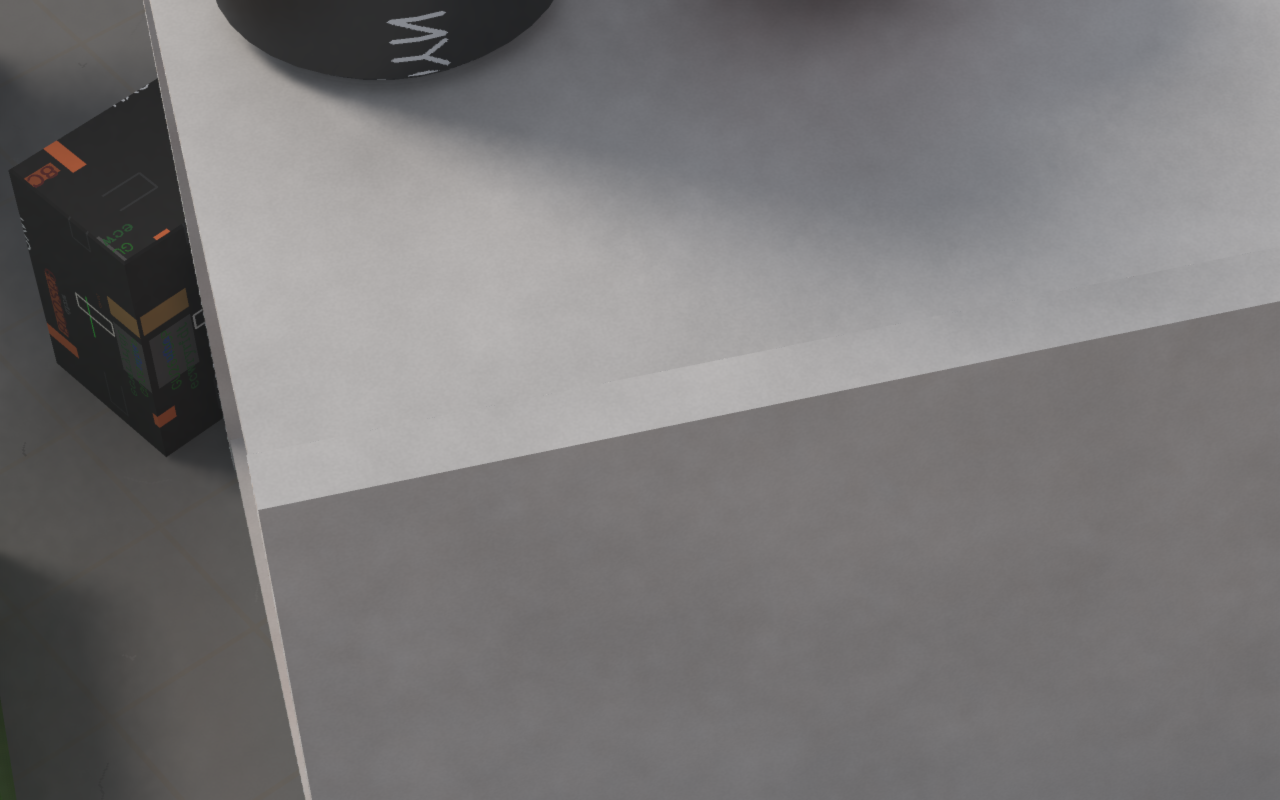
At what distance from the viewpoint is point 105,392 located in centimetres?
101.8

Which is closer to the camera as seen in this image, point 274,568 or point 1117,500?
point 274,568

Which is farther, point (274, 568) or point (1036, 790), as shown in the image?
point (1036, 790)

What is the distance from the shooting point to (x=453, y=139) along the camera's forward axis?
697mm

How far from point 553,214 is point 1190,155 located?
5.76 inches

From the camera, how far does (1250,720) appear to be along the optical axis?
2.561 feet

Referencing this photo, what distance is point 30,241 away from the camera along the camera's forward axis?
99.1cm

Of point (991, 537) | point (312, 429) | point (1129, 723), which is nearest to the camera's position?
point (312, 429)

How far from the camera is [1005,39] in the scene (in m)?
0.715

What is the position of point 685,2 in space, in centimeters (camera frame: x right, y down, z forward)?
(1.1, -9.6, 72.6)

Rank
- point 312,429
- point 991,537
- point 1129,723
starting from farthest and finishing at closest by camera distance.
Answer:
1. point 1129,723
2. point 991,537
3. point 312,429

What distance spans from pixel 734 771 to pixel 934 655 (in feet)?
0.191

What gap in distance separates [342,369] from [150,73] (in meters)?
0.515

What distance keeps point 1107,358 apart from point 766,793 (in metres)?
0.159

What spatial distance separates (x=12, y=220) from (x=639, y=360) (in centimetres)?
49.5

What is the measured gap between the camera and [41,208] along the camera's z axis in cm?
96.6

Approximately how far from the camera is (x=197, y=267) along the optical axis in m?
0.933

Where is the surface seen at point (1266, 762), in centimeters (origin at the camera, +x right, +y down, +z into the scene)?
(16.6, 9.6, 79.8)

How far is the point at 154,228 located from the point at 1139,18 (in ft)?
1.177

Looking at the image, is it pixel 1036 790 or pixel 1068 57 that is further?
pixel 1036 790

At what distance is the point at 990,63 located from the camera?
710mm

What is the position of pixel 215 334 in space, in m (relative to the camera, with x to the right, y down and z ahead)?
(-0.135, -0.021, 0.956)

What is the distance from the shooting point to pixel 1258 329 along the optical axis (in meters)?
0.662
